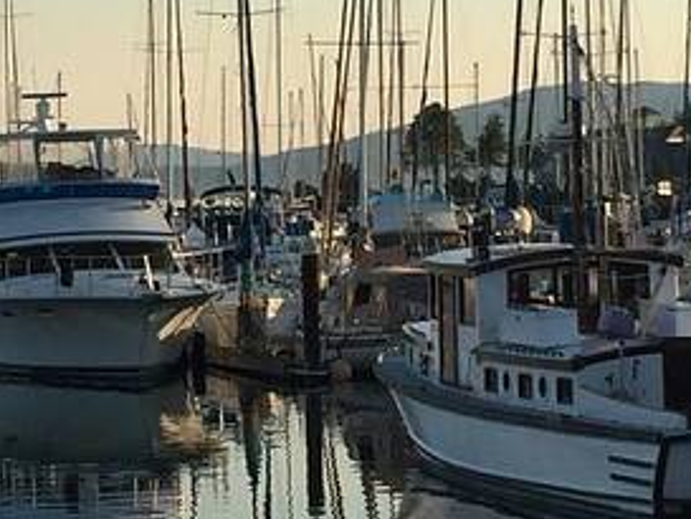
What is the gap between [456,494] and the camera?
3270cm

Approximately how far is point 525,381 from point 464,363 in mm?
2269

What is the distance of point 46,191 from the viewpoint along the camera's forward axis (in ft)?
169

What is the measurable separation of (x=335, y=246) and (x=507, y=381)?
25.6m

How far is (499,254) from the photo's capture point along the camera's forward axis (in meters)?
33.6

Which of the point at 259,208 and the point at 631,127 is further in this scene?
the point at 631,127

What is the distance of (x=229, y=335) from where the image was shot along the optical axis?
51832 mm

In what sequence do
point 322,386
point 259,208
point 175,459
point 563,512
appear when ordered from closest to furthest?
1. point 563,512
2. point 175,459
3. point 322,386
4. point 259,208

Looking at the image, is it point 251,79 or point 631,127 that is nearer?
point 251,79

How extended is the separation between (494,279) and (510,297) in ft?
1.03

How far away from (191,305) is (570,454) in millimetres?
20456

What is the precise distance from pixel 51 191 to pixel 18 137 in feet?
11.5

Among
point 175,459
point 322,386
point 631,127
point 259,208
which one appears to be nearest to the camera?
point 175,459

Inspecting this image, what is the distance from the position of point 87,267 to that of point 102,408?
475 centimetres

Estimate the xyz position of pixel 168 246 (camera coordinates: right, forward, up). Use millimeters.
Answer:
(-3427, 50928, 245)

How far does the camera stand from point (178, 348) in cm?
5104

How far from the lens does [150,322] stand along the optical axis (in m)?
49.2

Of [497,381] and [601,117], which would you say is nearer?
[497,381]

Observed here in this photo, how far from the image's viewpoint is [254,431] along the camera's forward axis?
137 feet

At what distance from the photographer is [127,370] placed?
49657 millimetres

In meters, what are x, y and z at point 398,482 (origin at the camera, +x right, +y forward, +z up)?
(0.70, 34.76, -2.93)

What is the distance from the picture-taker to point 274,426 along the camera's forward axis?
4251cm

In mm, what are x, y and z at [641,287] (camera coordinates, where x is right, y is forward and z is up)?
(3723, 33180, -350)
